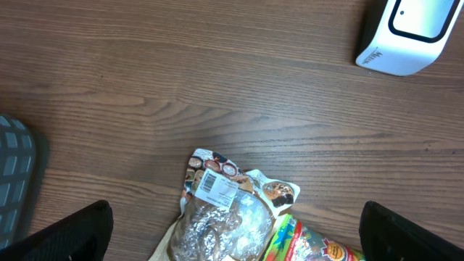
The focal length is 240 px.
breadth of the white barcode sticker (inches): 1.9
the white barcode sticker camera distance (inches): 12.0
